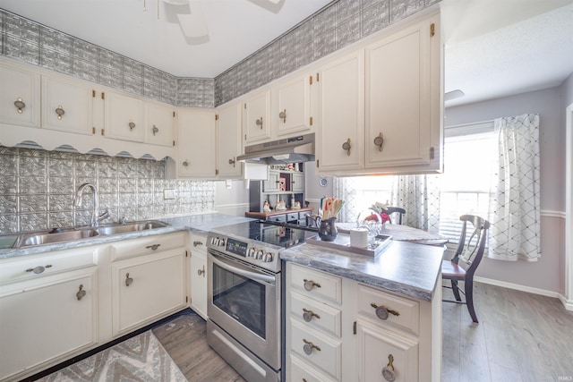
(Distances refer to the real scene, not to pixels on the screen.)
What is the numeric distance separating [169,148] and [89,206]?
92 cm

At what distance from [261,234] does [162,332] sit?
1.39m

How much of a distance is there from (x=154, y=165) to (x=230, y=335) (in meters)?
2.02

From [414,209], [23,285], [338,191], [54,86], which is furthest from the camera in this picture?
[338,191]

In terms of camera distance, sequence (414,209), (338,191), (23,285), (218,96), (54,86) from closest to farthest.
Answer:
1. (23,285)
2. (54,86)
3. (218,96)
4. (414,209)
5. (338,191)

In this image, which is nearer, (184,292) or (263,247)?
(263,247)

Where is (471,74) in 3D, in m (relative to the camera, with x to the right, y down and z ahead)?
(2.10, -1.32, 2.41)

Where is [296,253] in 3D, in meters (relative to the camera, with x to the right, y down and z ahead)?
(0.06, 0.38, 1.27)

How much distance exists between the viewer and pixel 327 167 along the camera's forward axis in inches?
61.5

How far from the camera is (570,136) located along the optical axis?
2.37 metres

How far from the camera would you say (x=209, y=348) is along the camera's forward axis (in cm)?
180

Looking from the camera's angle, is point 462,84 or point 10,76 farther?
point 462,84

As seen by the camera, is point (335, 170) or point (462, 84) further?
point (462, 84)

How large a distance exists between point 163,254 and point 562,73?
4.71 metres

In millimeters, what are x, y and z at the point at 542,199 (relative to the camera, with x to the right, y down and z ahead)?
(3367, 106, 2785)

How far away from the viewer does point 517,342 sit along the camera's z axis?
192cm

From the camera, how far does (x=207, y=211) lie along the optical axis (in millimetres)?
2973

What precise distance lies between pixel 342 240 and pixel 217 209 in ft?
7.22

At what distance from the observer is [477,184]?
3.31m

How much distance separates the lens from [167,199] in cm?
260

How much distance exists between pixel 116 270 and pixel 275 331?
142cm

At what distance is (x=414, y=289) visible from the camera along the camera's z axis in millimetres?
842

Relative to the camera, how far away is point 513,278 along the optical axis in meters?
2.94
